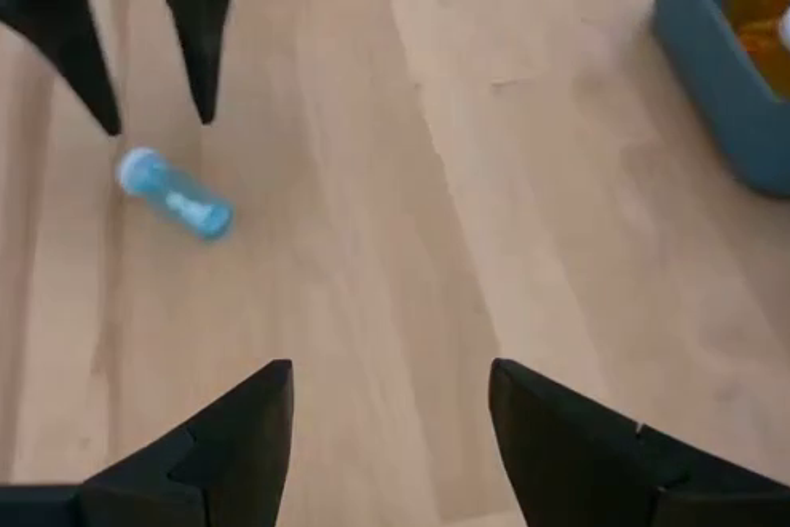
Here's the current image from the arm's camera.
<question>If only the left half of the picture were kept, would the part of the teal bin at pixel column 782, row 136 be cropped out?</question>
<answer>Yes</answer>
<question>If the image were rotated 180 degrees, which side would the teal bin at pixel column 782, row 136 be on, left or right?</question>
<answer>Left</answer>
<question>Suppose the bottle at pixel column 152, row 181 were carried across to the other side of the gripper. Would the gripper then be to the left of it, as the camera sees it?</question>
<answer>Yes</answer>
